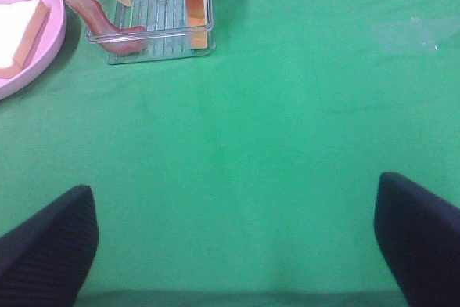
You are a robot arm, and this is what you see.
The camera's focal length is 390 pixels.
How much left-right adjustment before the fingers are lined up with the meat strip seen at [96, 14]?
Maybe 13.5 centimeters left.
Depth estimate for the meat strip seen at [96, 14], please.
40.9 centimeters from the camera.
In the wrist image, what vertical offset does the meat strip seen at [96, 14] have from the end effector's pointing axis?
Approximately 1.9 centimeters up.
